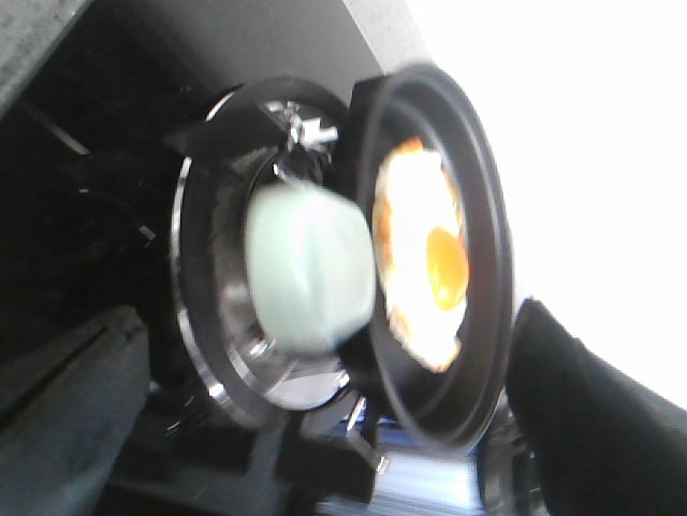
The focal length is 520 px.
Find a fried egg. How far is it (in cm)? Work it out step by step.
Location: (419, 235)
Edge pixels: (406, 142), (436, 371)
Size in pixels = sqrt((436 - 406)^2 + (371 - 142)^2) = 231 px
Physical size ≈ 11.0 cm
Distance = focal length * physical size / size in pixels = 520 * 11.0 / 231 = 24.8 cm
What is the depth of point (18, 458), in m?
0.064
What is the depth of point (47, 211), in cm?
17.6
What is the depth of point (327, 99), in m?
0.282
